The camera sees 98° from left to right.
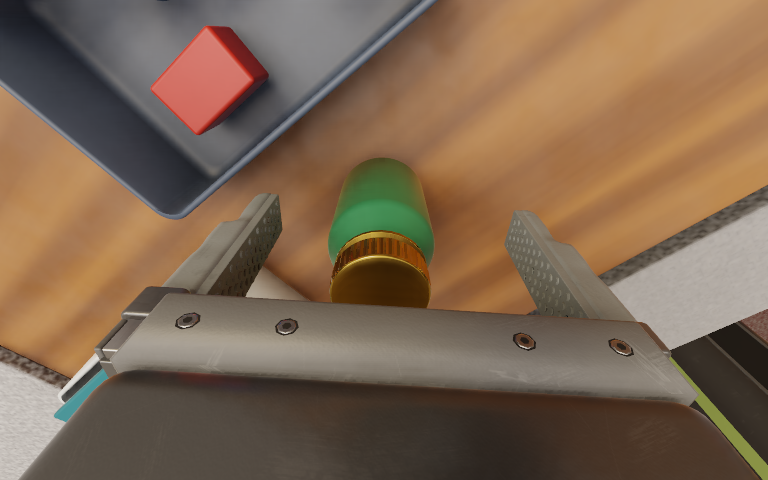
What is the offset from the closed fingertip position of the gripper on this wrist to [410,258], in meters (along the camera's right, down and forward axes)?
(0.004, 0.016, -0.047)

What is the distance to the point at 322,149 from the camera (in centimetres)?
18.6

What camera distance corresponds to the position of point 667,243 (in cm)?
23.5

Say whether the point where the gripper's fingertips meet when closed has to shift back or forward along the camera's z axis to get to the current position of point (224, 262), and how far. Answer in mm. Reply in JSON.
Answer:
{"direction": "back", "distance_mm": 54}

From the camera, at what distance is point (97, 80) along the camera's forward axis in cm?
16.0

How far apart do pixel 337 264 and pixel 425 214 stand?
0.158 feet

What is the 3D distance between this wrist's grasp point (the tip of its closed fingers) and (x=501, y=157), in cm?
7.5

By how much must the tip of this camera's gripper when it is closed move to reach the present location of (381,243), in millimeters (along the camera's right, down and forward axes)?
(-6, 11, -44)

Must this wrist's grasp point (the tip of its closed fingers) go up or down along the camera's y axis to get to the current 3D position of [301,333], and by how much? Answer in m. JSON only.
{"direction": "down", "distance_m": 0.029}

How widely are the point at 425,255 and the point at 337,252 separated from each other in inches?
1.46

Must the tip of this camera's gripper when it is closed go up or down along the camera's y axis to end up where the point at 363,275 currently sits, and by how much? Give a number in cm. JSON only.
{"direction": "down", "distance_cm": 2.2}

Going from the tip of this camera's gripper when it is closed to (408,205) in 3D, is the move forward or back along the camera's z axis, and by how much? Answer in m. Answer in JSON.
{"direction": "back", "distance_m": 0.024}

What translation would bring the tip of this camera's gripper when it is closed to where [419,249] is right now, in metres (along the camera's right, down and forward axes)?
(0.008, 0.013, -0.034)

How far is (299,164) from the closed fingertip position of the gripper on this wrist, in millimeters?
68

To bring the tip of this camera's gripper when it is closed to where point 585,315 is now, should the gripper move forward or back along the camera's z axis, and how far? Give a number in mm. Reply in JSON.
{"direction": "back", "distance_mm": 64}

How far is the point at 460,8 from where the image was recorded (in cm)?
15.2

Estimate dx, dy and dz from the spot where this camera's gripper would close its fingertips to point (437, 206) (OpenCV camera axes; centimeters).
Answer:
(2.7, -1.1, 4.0)

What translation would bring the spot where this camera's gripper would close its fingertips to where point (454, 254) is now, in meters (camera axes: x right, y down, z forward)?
(0.041, 0.019, 0.059)

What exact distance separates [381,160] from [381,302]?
0.285 ft

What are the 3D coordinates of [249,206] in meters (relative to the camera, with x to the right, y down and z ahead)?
(-0.058, -0.014, 0.144)
